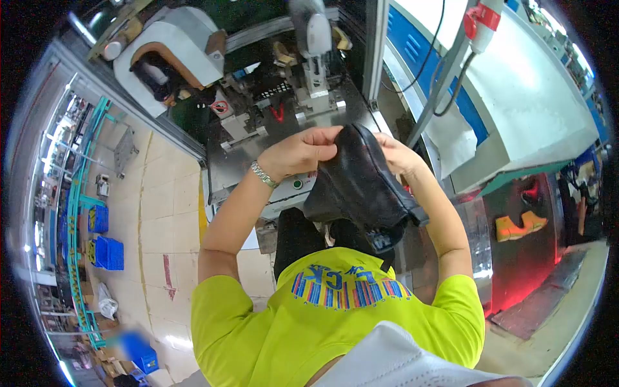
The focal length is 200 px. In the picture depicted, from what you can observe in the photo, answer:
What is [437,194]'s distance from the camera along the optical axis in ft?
1.055

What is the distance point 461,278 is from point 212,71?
1.999 ft

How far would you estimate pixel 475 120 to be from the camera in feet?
1.427

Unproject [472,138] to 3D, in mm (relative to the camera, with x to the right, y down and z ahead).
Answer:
(504, -183, 451)

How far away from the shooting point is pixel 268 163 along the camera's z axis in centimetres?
29.4

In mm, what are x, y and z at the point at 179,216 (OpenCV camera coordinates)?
(-1348, 206, 1676)

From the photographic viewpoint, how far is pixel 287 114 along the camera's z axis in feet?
2.199

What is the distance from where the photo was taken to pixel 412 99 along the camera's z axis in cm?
78.0

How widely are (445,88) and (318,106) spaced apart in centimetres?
44.0

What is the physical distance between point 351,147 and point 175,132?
0.619m

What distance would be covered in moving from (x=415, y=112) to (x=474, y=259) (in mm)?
708

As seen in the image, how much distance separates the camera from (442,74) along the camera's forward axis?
486mm

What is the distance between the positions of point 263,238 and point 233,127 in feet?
3.026

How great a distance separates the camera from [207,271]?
11.68 inches

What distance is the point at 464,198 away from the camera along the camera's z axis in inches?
25.39

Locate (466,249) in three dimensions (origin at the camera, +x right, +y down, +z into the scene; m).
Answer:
(0.308, 0.105, 0.297)

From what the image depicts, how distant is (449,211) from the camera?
31.4 cm
